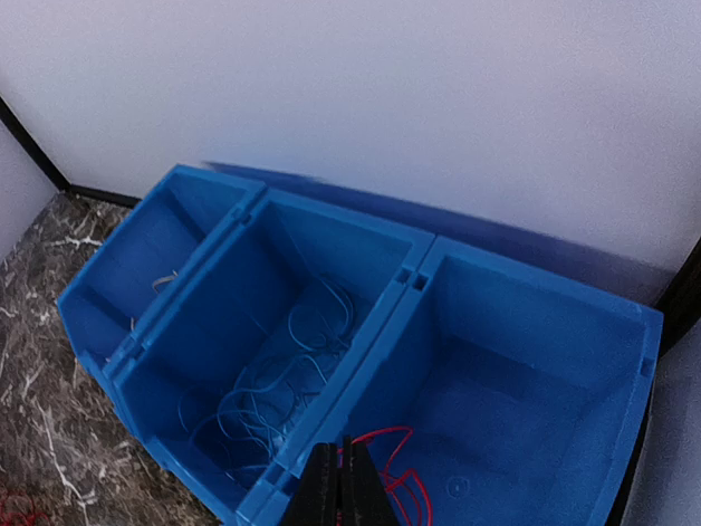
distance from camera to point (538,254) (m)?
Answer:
Depth: 0.294 m.
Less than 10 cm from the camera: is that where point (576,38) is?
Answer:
No.
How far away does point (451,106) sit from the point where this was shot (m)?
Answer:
I'd estimate 0.227 m.
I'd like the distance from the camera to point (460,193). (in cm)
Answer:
Close to 28.5 cm.
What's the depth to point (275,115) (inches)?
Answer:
Roughly 11.9 in from the viewpoint.
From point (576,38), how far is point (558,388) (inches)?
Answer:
roughly 9.6 in
